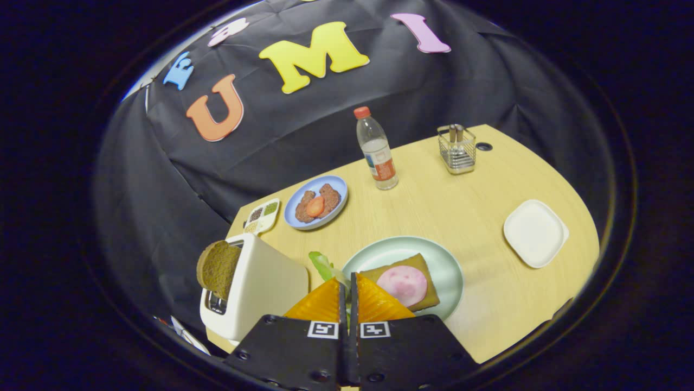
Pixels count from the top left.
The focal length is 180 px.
is the camera less than 100 centimeters away from the spot at (225, 110)
Return JSON. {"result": true}
How far off is the spot at (304, 308) from whoever took this picture? Give it in centimeters. A rough figure will do. Return JSON. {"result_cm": 8}
What's the camera depth reading for the plate at (444, 263)? Give it in centimeters. A rough figure will do. Return JSON. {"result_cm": 23}
How much is the distance from the plate at (444, 263) to the spot at (467, 239)? Give it in centimeters. A rough figure will do. Return JSON. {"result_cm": 7}
